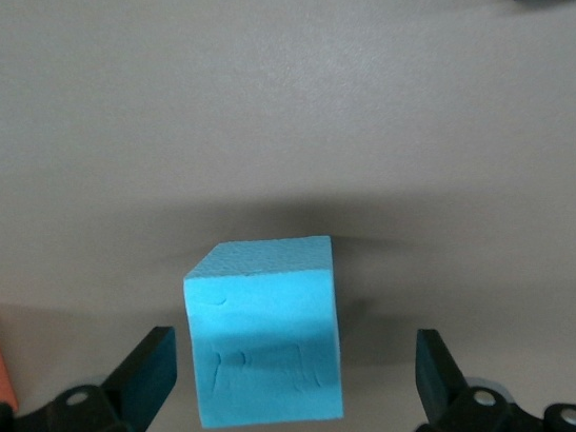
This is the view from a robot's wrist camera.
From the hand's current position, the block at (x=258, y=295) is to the left.
